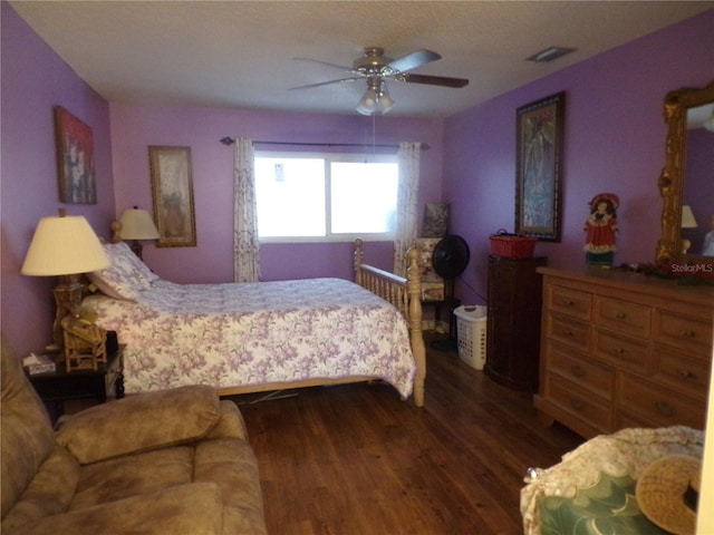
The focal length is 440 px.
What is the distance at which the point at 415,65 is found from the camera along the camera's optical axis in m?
2.44

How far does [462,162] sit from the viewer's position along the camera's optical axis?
4.66 metres

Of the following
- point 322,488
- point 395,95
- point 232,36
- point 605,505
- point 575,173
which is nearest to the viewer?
point 605,505

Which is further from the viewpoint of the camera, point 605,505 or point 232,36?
point 232,36

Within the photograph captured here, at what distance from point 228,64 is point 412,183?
2396 millimetres

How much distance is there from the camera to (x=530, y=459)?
237cm

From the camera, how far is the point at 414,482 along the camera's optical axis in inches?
86.1

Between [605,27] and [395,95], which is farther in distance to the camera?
[395,95]

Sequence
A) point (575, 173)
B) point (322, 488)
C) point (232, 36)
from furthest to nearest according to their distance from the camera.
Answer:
point (575, 173), point (232, 36), point (322, 488)

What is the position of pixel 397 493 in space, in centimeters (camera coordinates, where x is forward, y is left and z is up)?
(210, -20, -108)

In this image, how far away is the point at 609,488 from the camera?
112cm

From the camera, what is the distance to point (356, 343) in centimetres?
294

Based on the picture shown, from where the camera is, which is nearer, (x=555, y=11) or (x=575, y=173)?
(x=555, y=11)

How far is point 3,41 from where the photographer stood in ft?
6.94

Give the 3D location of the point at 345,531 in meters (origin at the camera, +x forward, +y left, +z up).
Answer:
(1.85, 0.05, -1.11)

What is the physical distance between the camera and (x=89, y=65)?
3.03 m

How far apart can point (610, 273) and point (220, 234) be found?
3.52 m

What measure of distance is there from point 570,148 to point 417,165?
1896mm

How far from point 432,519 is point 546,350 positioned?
4.33 ft

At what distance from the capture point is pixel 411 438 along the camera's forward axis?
8.55ft

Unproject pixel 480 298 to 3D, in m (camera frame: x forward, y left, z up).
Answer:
(4.43, -1.25, -0.31)

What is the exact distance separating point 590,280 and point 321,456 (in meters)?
1.75

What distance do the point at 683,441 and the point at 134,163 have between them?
178 inches
